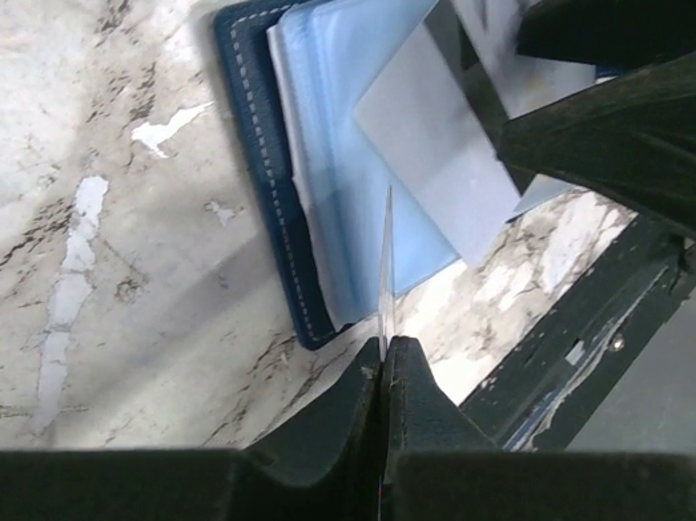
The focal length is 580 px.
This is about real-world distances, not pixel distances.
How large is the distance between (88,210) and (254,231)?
4.3cm

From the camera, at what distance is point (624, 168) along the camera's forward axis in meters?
0.154

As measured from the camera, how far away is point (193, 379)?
0.168 m

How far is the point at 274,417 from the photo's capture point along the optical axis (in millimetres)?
193

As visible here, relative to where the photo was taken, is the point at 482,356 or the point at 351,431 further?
the point at 482,356

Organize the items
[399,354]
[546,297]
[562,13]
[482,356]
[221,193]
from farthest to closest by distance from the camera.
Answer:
1. [546,297]
2. [482,356]
3. [562,13]
4. [221,193]
5. [399,354]

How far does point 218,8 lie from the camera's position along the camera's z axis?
0.139 m

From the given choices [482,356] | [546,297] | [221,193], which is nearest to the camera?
[221,193]

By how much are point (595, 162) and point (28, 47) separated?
0.448ft

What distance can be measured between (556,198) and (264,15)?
17.0cm

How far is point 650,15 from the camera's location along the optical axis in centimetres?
17.1

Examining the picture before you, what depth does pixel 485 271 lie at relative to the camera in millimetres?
242

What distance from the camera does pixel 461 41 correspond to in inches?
6.95

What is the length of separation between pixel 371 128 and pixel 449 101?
3.2 cm

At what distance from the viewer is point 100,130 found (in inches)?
5.21

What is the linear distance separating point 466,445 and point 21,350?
0.355 ft

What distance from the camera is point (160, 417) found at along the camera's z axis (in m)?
0.166

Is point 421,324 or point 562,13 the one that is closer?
point 562,13

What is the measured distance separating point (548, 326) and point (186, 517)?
0.952 ft

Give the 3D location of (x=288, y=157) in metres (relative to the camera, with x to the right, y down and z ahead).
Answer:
(-0.015, -0.027, 0.154)

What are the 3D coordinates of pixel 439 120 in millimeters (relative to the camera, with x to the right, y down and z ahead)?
(29, -44, 181)

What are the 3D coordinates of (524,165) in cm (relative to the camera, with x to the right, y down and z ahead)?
(5.2, -2.8, 16.4)

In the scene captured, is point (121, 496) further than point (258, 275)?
No
